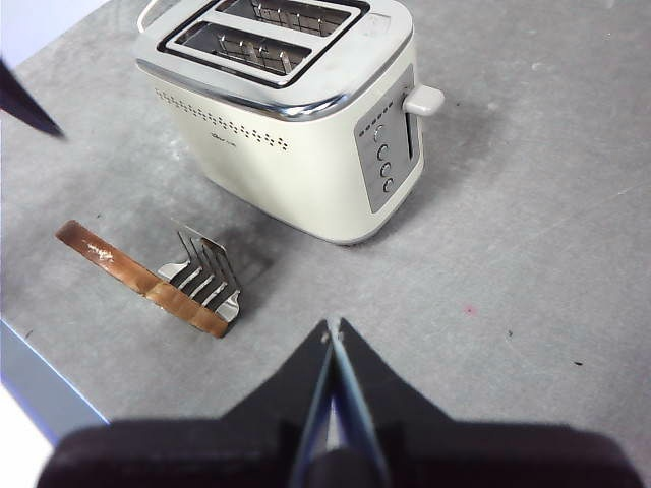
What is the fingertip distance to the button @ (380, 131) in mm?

273

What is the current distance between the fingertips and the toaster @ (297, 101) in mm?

240

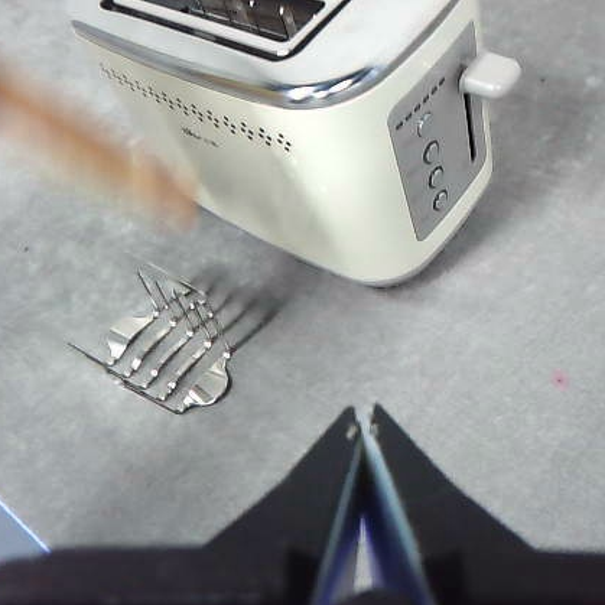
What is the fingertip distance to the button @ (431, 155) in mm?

275

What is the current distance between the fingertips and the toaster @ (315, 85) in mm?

230

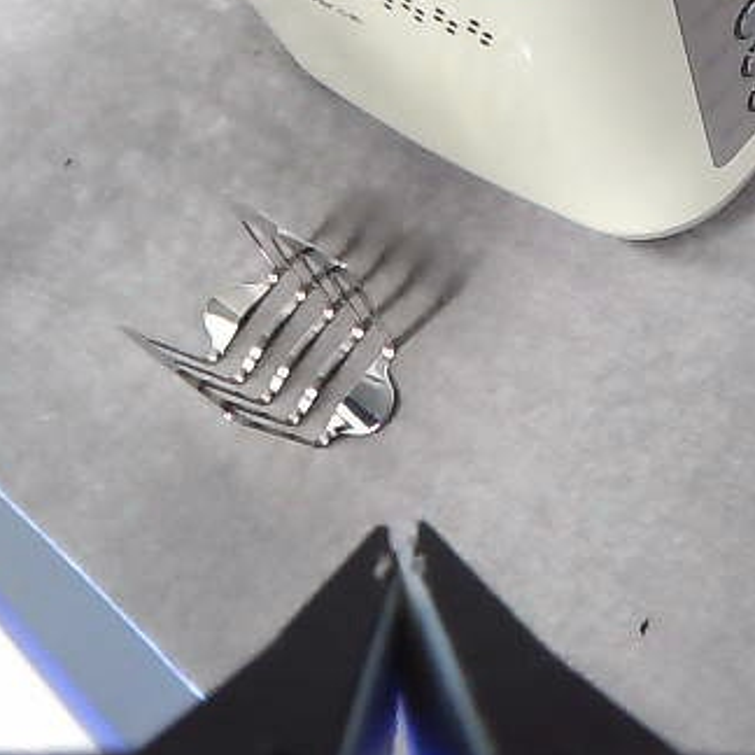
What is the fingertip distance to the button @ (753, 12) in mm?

263

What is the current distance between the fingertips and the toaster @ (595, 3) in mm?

208

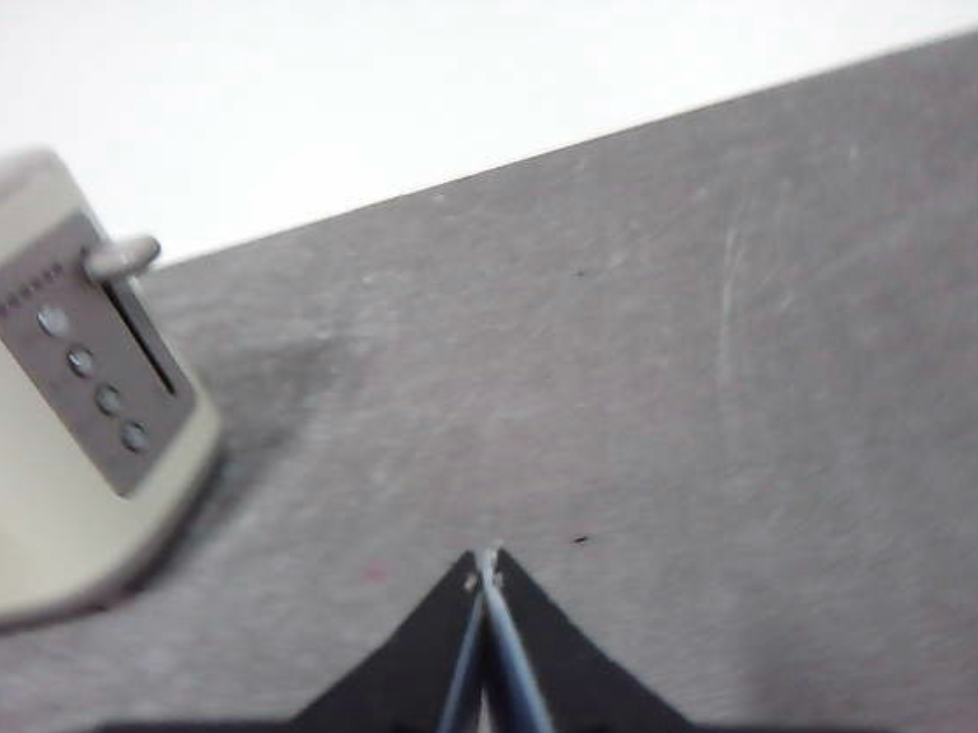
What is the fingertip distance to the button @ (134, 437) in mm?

292

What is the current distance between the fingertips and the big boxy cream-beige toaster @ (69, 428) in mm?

275

